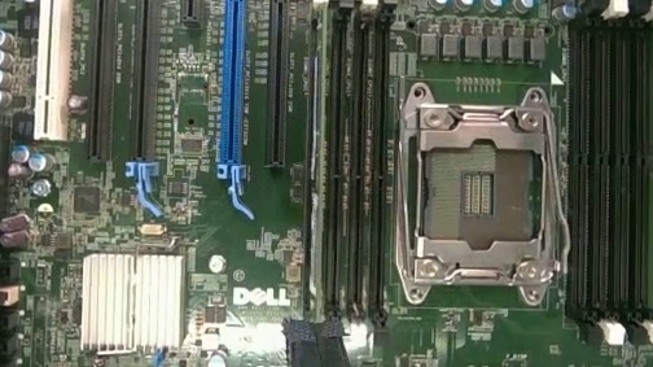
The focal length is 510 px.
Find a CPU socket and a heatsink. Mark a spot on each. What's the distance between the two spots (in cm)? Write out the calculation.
CPU socket: pixel (481, 222), depth ≈ 24.2 cm
Heatsink: pixel (132, 293), depth ≈ 23.1 cm
Gap across the image ≈ 16.5 cm
Depth gap = 24.2 - 23.1 = 1.1 cm
Total distance = sqrt(gap across the image^2 + depth gap^2) = sqrt(16.5^2 + 1.1^2) = 16.5 cm
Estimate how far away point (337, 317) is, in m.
0.237
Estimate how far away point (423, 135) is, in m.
0.239
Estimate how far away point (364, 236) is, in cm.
24.1
